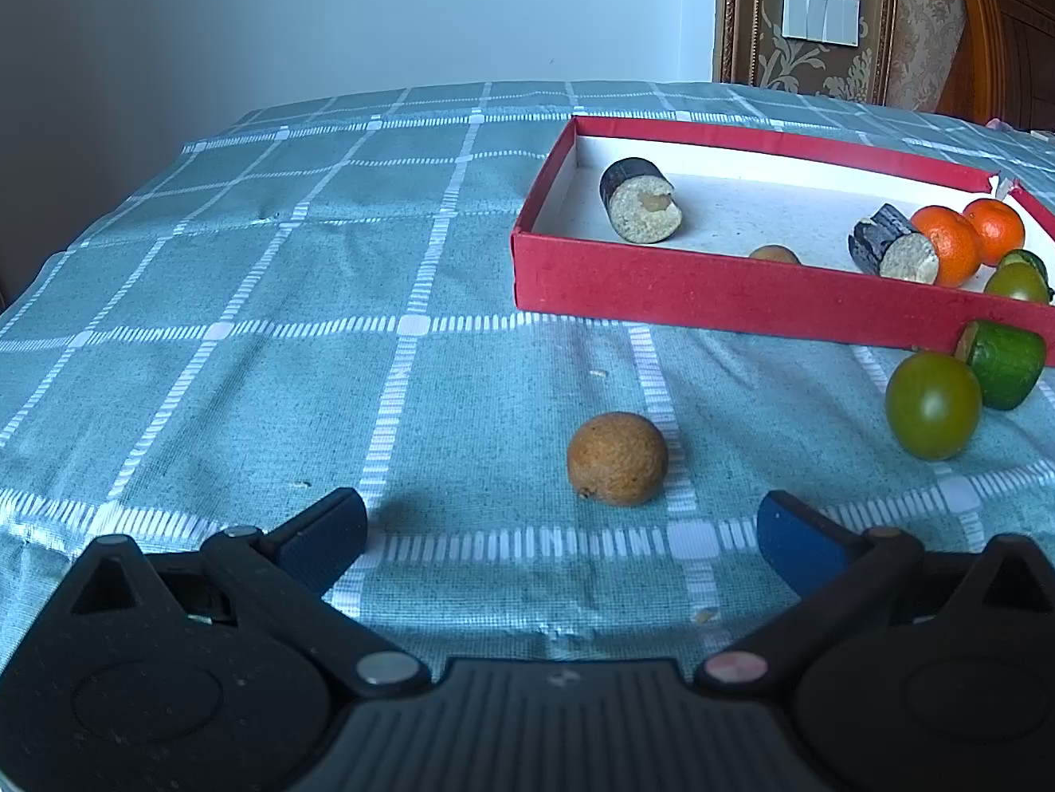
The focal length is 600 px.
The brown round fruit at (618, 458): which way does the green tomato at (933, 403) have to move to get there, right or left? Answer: left
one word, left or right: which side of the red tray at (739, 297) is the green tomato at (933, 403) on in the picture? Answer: right
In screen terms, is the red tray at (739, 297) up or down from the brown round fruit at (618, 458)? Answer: up
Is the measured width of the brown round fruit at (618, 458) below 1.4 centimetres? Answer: no
